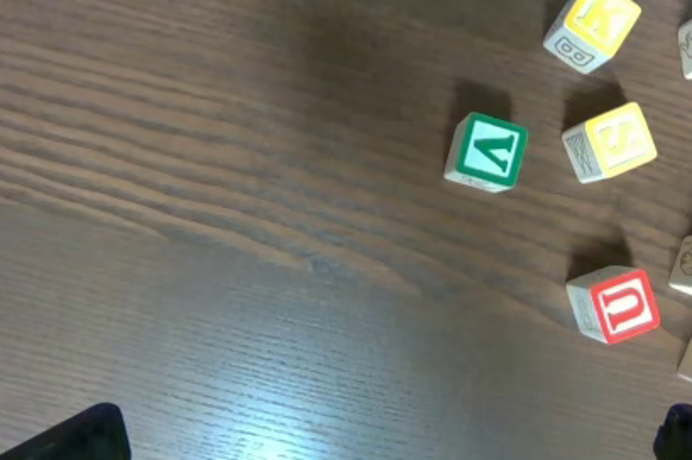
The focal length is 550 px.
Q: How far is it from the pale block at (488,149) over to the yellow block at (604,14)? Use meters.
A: About 0.088 meters.
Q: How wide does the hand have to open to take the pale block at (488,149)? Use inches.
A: Maybe 1.3 inches.
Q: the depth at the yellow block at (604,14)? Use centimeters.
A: I'd say 26.5 centimeters.
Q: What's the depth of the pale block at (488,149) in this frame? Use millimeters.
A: Its depth is about 262 millimeters.
